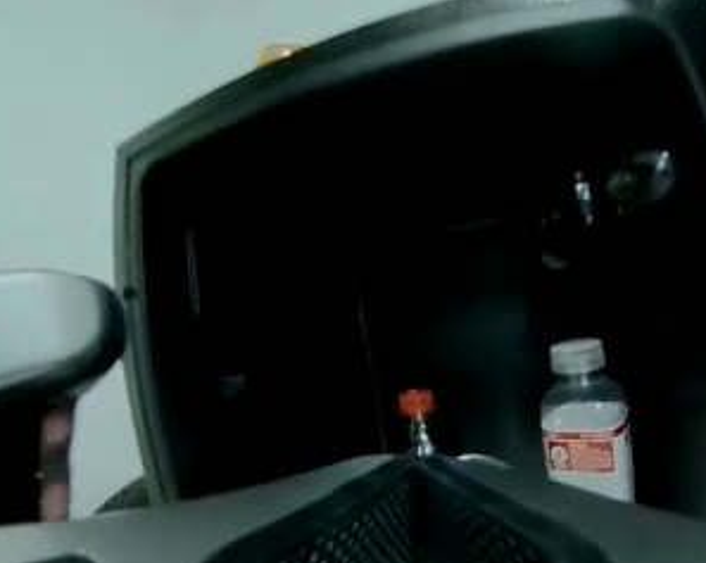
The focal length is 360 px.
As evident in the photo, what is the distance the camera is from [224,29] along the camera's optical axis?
1047 millimetres

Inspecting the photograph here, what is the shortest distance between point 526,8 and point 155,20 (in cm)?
129.0

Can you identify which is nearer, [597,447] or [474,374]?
[597,447]

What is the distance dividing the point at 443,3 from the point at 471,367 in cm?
38.2

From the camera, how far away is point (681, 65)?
106 mm

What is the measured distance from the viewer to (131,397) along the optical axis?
0.224 meters

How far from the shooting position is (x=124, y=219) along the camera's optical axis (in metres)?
0.235

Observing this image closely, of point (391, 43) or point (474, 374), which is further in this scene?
point (474, 374)

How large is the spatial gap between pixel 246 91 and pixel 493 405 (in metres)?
0.411

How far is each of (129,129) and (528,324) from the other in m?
1.043

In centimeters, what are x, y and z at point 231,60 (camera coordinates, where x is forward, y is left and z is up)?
(101.6, 39.5, 67.5)

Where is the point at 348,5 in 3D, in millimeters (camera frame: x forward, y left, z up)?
(846, 40, 745)

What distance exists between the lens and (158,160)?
22.5 cm

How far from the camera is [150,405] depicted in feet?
0.707

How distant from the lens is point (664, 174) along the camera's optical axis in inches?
5.21

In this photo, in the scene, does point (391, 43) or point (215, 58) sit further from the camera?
point (215, 58)

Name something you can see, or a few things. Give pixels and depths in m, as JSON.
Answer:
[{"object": "smaller capped bottle", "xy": [417, 416], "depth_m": 0.282}]

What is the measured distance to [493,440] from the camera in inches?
15.86
